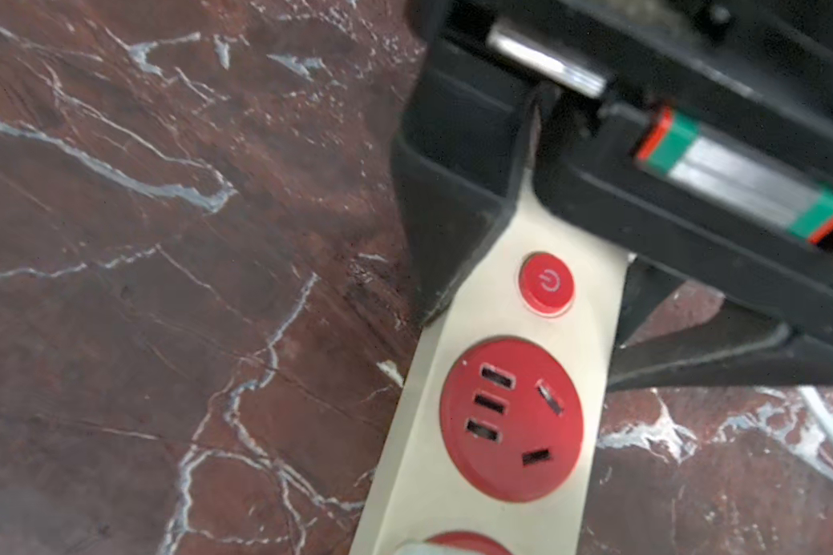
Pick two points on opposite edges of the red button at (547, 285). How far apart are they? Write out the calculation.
Actual span ≈ 1.6 cm
Edges: (523, 261), (569, 306)
Span in the image = √((569 − 523)² + (306 − 261)²) = 64 px
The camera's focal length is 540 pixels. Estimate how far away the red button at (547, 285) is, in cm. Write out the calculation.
Distance from the camera = focal length × actual span / span in the image = 540 × 1.6 / 64 = 13.5 cm
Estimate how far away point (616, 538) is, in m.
0.169
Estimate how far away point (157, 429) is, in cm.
13.1
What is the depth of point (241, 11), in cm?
16.8
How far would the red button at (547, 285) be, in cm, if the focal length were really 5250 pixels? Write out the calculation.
Distance from the camera = focal length × actual span / span in the image = 5250 × 1.6 / 64 = 131.2 cm
